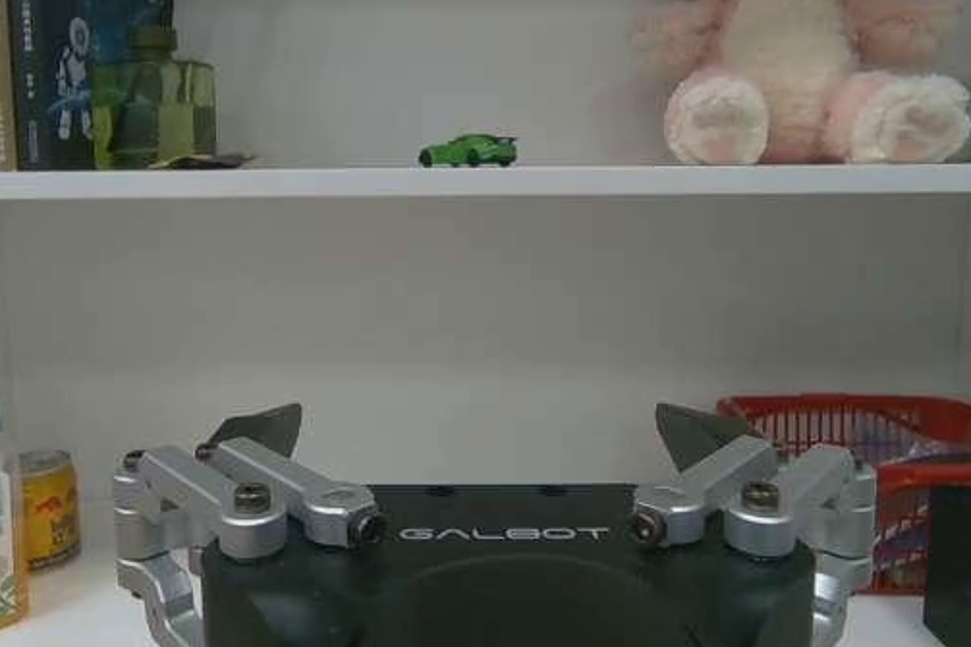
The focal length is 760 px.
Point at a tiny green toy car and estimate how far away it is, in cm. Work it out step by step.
Pixel: (468, 149)
Edges: (421, 150), (516, 150)
Apparent size = 516 − 421 = 95 px
True size ≈ 7.6 cm
Depth = focal length × true size ÷ apparent size = 760 × 7.6 ÷ 95 = 60.8 cm
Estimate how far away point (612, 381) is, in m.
0.76
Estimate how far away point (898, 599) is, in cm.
59.8
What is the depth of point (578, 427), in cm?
76.5
